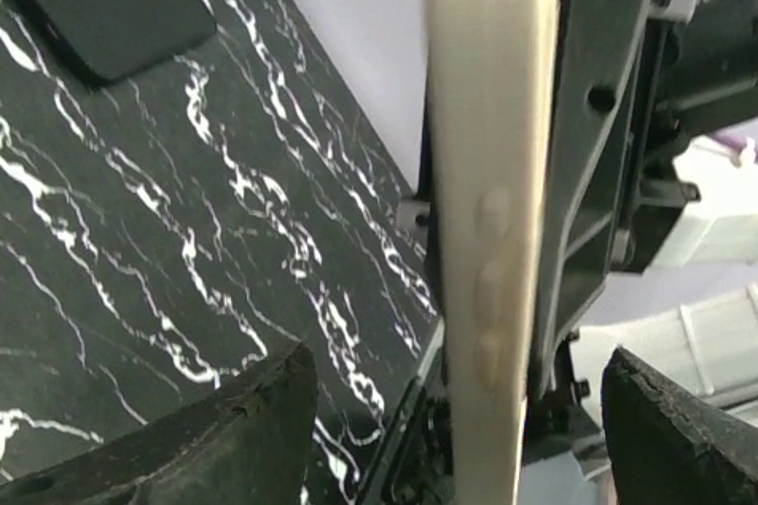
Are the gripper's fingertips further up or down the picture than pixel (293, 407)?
up

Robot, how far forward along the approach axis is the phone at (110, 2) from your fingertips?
32.6 cm

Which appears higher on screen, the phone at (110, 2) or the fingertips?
the phone at (110, 2)

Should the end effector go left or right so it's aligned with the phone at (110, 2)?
left

